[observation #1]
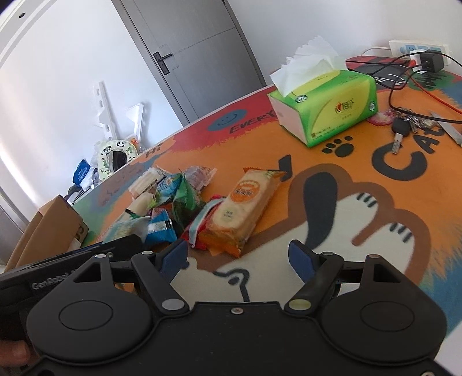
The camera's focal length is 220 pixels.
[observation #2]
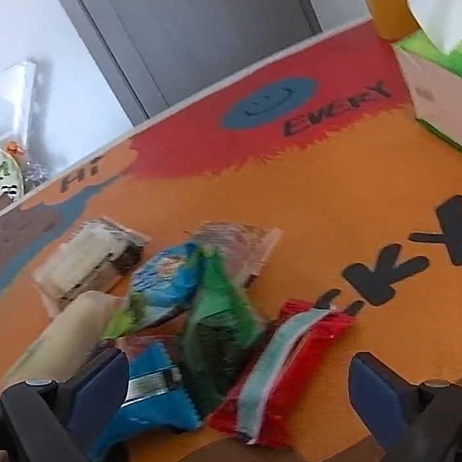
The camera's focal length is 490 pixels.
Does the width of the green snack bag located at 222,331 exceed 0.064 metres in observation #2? no
